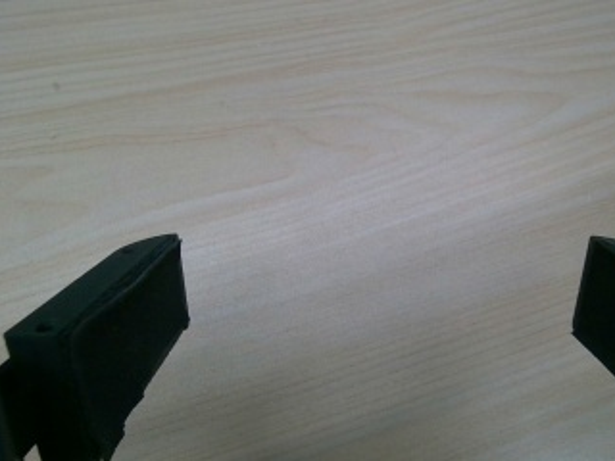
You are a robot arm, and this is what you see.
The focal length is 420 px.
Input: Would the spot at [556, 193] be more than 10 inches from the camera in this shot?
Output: no
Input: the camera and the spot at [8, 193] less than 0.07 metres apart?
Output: no
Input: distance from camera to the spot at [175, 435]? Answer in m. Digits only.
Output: 0.117
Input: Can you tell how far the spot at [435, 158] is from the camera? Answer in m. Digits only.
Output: 0.161
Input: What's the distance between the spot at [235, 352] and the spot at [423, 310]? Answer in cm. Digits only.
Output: 6.0
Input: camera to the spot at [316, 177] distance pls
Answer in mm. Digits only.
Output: 158
